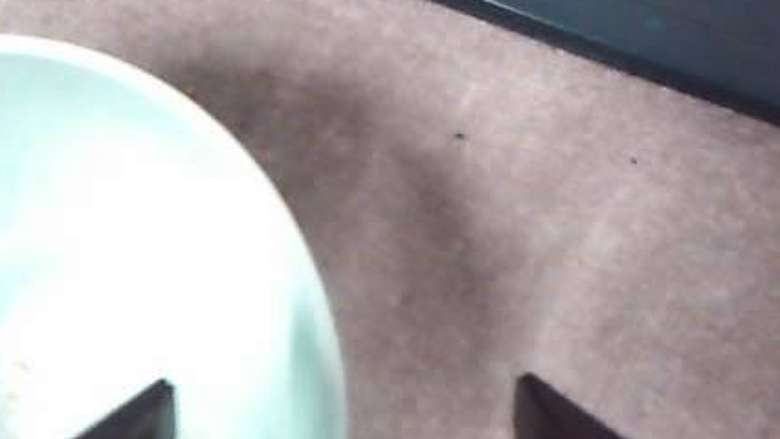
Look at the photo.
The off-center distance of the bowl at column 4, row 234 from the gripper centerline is 7 centimeters to the left.
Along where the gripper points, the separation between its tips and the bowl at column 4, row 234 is 6 centimeters.
